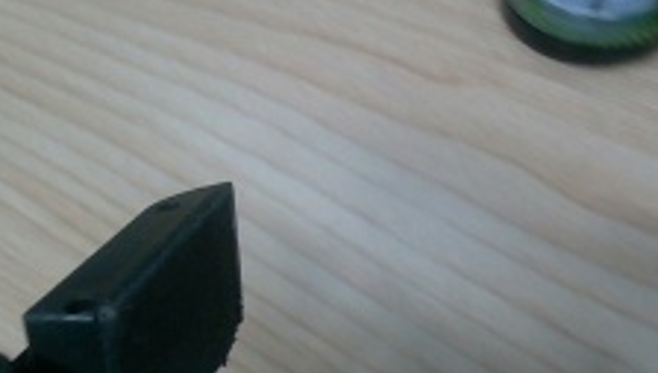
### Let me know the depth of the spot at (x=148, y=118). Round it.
16 centimeters

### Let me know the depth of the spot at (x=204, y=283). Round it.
9 centimeters

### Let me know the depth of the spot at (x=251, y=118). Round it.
16 centimeters

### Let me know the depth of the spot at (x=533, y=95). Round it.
15 centimeters

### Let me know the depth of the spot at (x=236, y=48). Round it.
17 centimeters

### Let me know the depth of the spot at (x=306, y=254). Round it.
14 centimeters

